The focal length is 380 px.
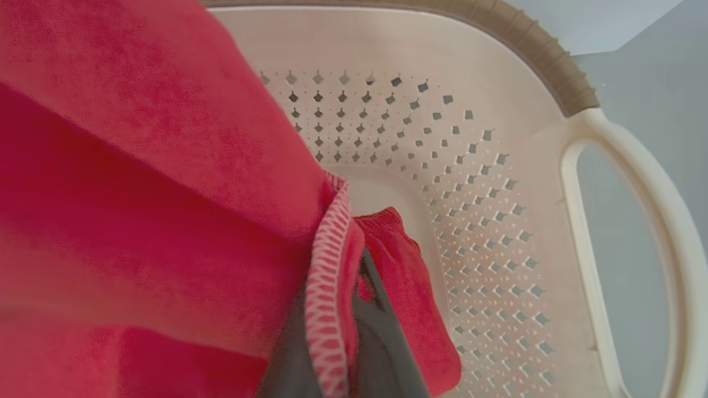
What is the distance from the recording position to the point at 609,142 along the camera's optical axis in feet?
0.36

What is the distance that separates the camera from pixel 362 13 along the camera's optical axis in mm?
122

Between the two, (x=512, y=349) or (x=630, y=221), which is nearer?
(x=512, y=349)

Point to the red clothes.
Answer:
(90, 186)

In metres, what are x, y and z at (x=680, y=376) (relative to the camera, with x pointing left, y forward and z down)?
(-0.089, 0.100, 0.049)

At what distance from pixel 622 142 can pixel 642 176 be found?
0.037 ft

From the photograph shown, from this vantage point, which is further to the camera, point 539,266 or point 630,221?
point 630,221

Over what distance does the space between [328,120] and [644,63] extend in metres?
0.28

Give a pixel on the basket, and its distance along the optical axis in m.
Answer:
(665, 239), 0.100 m

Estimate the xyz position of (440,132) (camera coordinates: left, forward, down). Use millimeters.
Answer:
(-38, 163, -29)

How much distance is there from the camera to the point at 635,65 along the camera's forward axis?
11.27 inches

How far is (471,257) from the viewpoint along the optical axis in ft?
0.60

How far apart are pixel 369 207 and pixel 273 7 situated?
12.3 cm

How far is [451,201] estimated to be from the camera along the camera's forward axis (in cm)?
18.7

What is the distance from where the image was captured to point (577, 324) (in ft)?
0.43

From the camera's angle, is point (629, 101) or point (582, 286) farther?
point (629, 101)

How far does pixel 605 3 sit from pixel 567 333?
6.92 inches

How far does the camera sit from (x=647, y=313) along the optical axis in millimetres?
249

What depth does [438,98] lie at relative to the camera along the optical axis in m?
0.15
